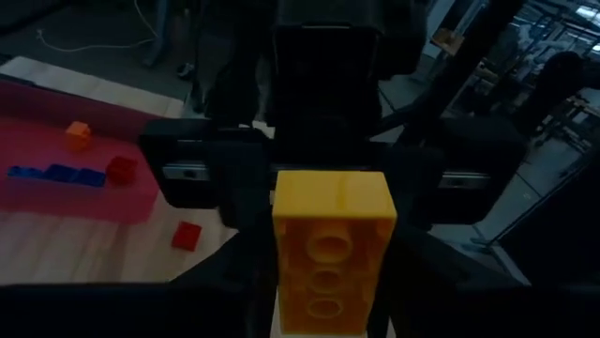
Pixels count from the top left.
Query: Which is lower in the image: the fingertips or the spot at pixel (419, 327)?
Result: the spot at pixel (419, 327)
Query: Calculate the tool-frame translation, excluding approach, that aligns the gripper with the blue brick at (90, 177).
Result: left: 12.1 in, then down: 3.8 in
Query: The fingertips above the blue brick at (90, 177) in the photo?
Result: no
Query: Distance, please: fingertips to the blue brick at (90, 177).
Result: 17.2 in
